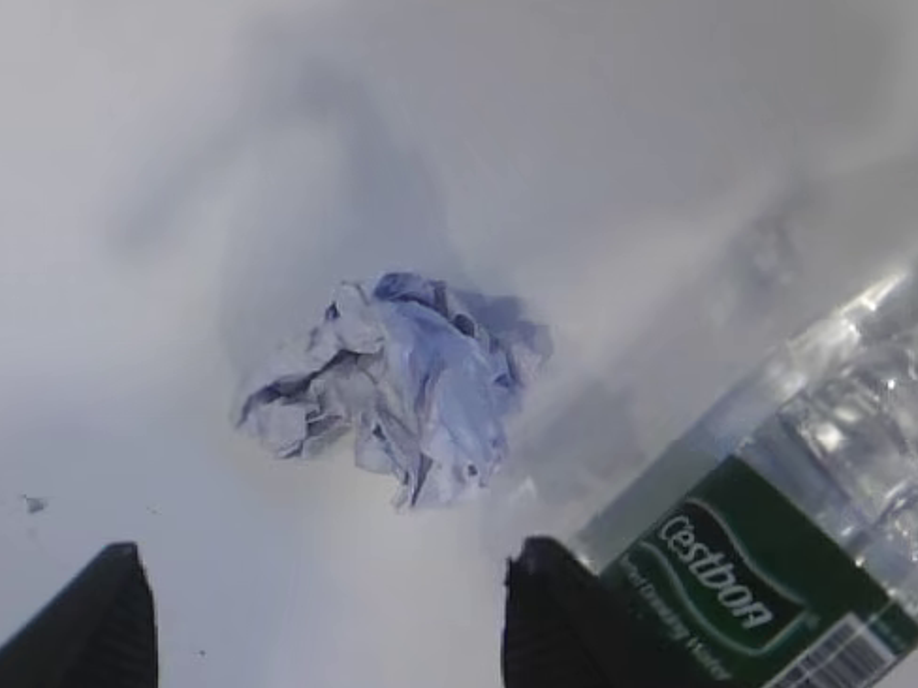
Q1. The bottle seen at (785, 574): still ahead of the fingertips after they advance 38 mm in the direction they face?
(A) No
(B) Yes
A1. (B)

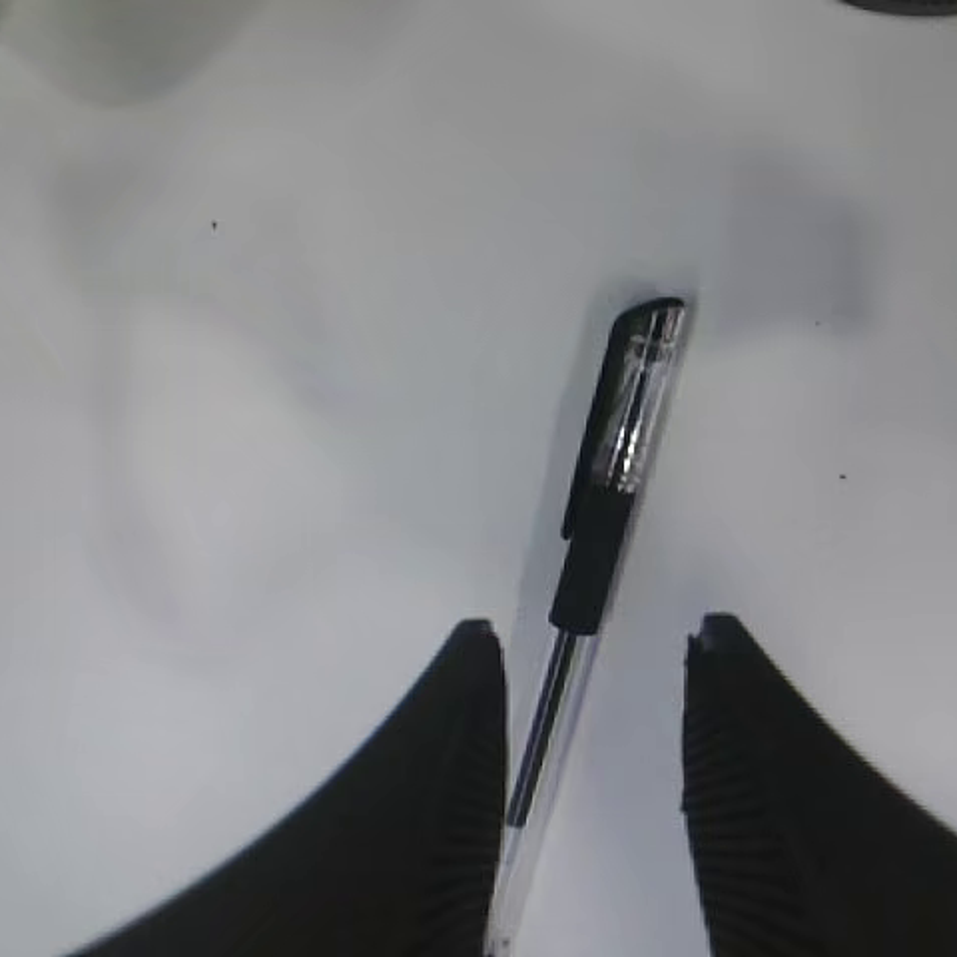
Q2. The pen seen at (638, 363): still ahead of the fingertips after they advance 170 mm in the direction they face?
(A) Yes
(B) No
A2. (B)

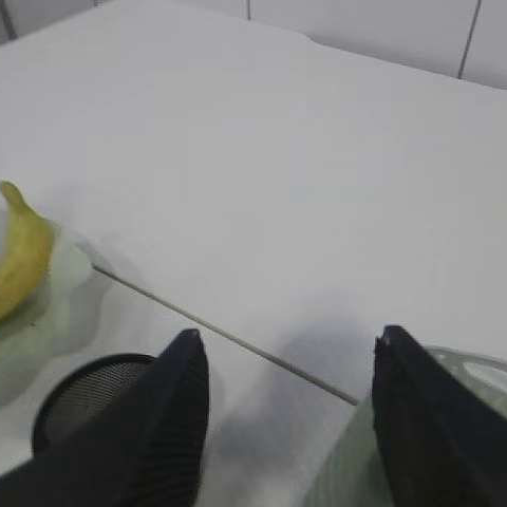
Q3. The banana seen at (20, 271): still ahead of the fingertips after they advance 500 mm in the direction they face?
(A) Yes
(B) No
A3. (B)

